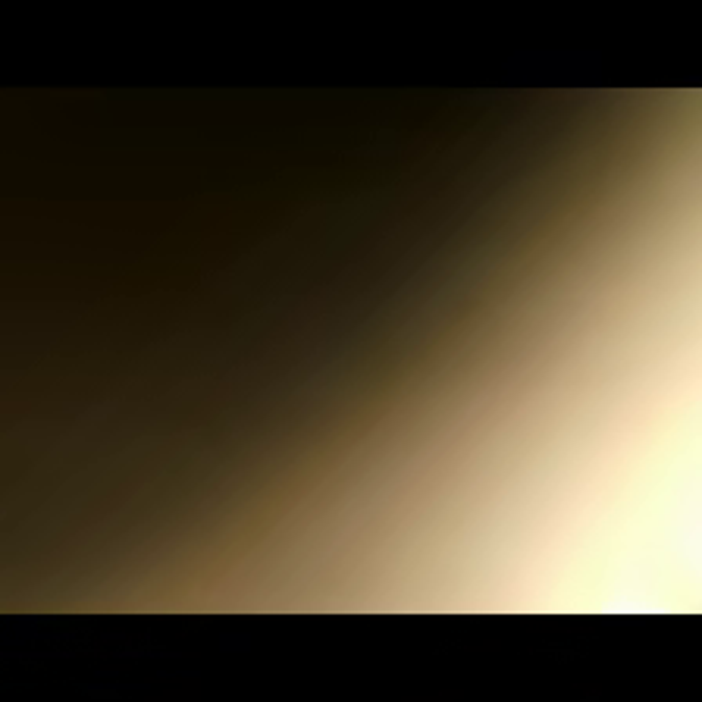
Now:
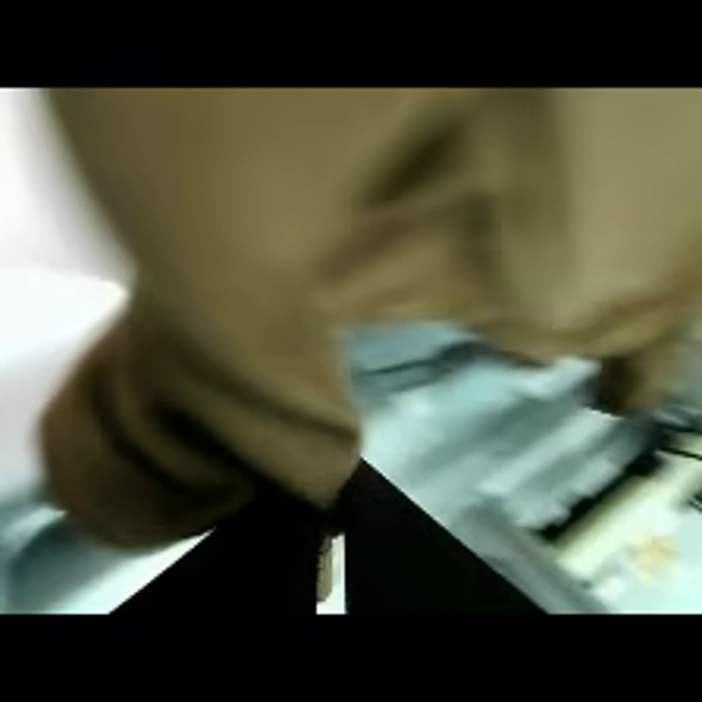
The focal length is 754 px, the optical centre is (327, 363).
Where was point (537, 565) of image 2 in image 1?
out of view
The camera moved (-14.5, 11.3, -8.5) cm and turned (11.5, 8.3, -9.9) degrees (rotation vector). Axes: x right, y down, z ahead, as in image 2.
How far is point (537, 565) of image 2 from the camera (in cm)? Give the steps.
Same point in image 1: out of view, so can't triangulate
Estimated depth ≈ 36.3 cm
